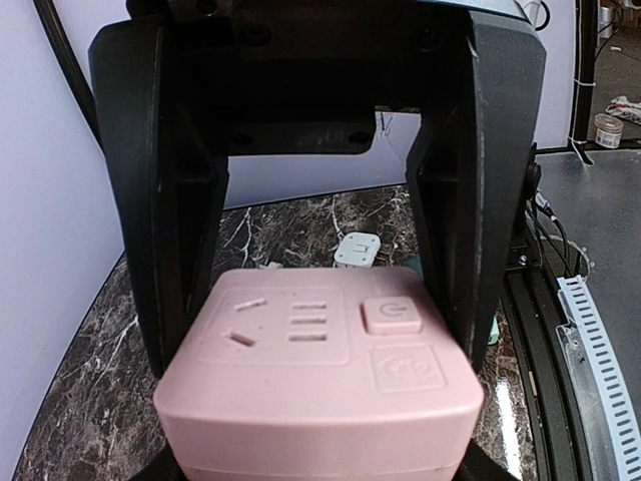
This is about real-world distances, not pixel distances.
Determine the distance from point x=469, y=111 to point x=544, y=196.
=> 56.5 centimetres
So how far away from us is point x=33, y=219 in this picture?
=> 49.5 centimetres
Compute the depth of point x=375, y=170 in camera coordinates.
=> 68.8 centimetres
Depth to point x=554, y=383, please.
=> 28.4 centimetres
please estimate depth for point x=332, y=66
=> 7.8 centimetres
Camera-to-point x=154, y=91 range?
=> 5.8 centimetres
